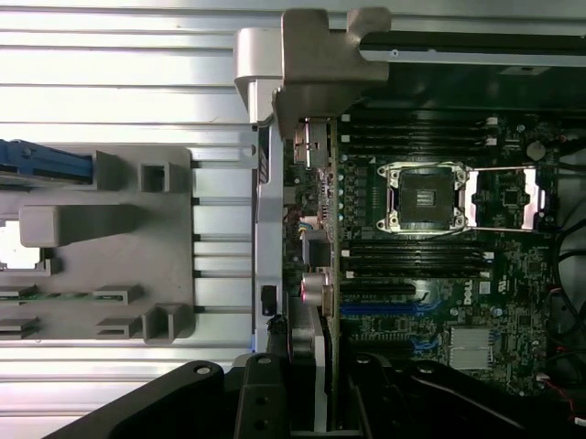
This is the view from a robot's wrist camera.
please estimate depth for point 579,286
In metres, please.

~0.398 metres

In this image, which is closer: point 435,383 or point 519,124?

point 435,383

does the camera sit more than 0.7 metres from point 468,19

no

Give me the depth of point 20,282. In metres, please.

~0.381 metres

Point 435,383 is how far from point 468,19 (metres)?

~0.410 metres

